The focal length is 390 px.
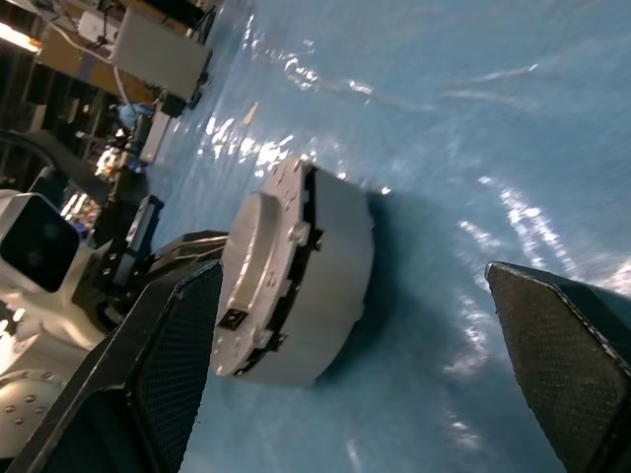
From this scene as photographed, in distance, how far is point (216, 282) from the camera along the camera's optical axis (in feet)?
0.32

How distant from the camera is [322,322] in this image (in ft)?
0.43

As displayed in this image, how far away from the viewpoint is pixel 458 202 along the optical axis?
0.419 feet

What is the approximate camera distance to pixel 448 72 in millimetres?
154

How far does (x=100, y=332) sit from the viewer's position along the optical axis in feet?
0.70

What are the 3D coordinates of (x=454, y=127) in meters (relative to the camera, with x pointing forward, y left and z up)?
(0.141, -0.052, 0.041)

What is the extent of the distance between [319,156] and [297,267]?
11.2cm

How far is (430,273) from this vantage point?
12.8 cm

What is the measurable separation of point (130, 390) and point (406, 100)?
157 mm

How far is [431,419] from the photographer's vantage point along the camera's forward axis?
110mm

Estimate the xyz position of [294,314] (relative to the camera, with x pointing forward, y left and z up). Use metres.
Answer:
(0.126, 0.005, -0.024)

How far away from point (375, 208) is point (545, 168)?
69 millimetres

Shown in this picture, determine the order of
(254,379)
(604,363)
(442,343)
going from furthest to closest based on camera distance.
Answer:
(254,379)
(442,343)
(604,363)

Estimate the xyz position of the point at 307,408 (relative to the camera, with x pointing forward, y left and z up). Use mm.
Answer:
(157, 2, -68)

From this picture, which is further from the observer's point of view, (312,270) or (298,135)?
(298,135)

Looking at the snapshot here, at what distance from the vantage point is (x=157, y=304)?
0.07 metres

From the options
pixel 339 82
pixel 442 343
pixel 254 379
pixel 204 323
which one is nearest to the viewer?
pixel 204 323

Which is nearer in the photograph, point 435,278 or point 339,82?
point 435,278

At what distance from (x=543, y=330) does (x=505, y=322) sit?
0.047ft

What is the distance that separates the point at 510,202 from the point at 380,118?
89 millimetres

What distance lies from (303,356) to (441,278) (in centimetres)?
5.4

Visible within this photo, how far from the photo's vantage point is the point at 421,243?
0.444ft

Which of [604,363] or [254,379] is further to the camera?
[254,379]
